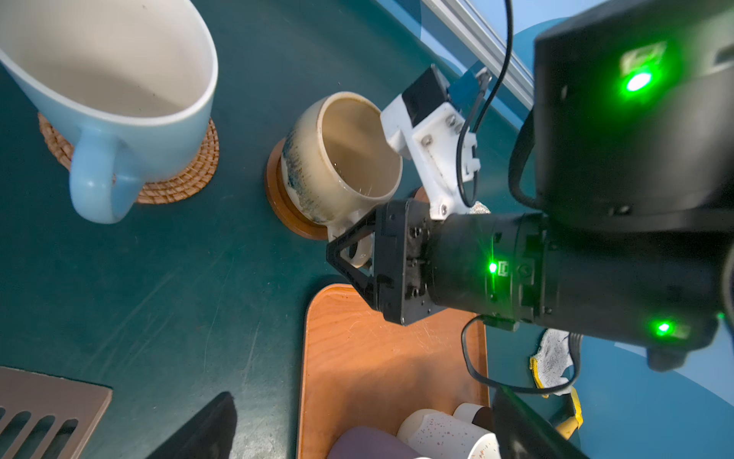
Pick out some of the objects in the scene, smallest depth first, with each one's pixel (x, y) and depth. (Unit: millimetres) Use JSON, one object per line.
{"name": "woven wicker coaster", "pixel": [200, 172], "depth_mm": 214}
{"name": "round wooden coaster", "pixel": [280, 202], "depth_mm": 248}
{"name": "white speckled cup", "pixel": [434, 434], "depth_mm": 264}

